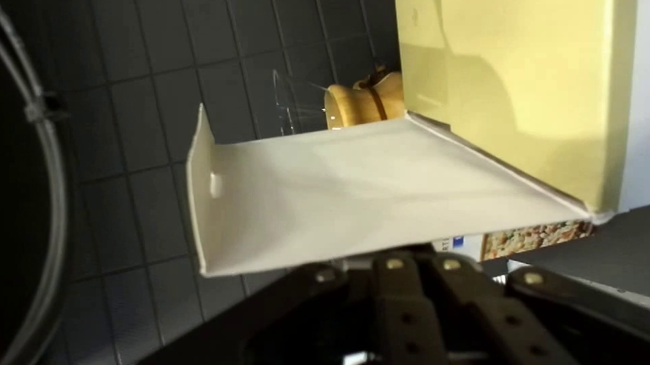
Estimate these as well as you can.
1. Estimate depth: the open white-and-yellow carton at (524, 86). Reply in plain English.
The open white-and-yellow carton at (524, 86) lies at roughly 16.6 cm from the camera.
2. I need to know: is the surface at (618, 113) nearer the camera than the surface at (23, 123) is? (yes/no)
yes
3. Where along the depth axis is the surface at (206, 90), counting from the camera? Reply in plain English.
The camera sees the surface at (206, 90) at a depth of 53.3 cm.
